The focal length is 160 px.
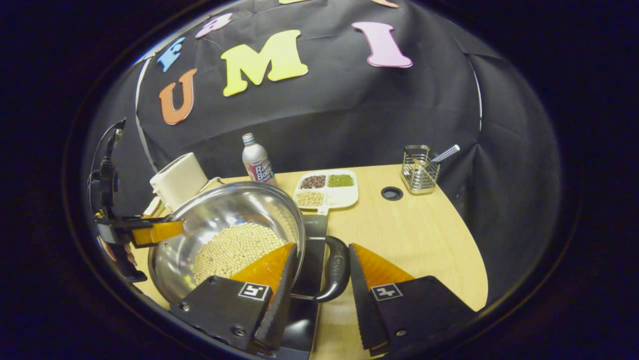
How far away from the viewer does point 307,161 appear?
64.9 cm

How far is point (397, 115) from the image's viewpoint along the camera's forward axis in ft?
1.608

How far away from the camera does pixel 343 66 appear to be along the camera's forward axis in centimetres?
41.2

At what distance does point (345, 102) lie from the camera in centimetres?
49.4

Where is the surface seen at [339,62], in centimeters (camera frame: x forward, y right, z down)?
(40.4, 6.5, -47.7)

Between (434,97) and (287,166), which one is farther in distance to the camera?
(287,166)

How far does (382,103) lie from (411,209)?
1.383 ft

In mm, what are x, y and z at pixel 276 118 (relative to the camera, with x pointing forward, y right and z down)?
(551, -169, -279)

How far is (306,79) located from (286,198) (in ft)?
1.671

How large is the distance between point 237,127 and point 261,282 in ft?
2.229

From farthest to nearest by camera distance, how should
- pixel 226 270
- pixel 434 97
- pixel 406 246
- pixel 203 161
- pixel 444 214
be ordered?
pixel 203 161
pixel 434 97
pixel 444 214
pixel 406 246
pixel 226 270

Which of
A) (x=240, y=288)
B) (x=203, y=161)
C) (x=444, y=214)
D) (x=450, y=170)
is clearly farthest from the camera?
(x=203, y=161)

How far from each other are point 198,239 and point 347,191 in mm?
352

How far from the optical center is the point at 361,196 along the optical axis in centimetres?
37.5

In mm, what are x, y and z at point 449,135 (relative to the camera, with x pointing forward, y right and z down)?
(470, 528, -222)

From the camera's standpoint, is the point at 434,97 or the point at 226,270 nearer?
the point at 226,270

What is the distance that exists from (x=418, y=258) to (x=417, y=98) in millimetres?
575

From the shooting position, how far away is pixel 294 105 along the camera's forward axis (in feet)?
1.704

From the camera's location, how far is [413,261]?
0.203 metres

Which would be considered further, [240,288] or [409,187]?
[409,187]

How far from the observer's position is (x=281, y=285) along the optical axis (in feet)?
0.252

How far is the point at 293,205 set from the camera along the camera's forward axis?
0.622 feet

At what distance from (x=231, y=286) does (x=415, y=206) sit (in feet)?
1.182
